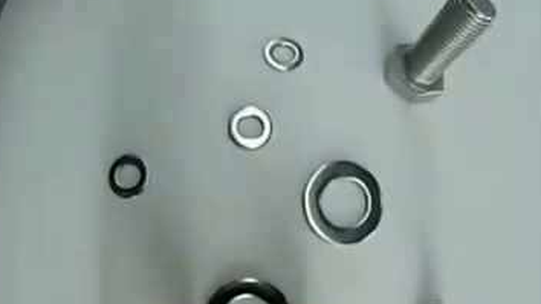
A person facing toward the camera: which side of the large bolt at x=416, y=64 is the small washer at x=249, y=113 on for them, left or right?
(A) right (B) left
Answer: A
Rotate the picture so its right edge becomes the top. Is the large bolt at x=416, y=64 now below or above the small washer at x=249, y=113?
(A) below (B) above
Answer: B
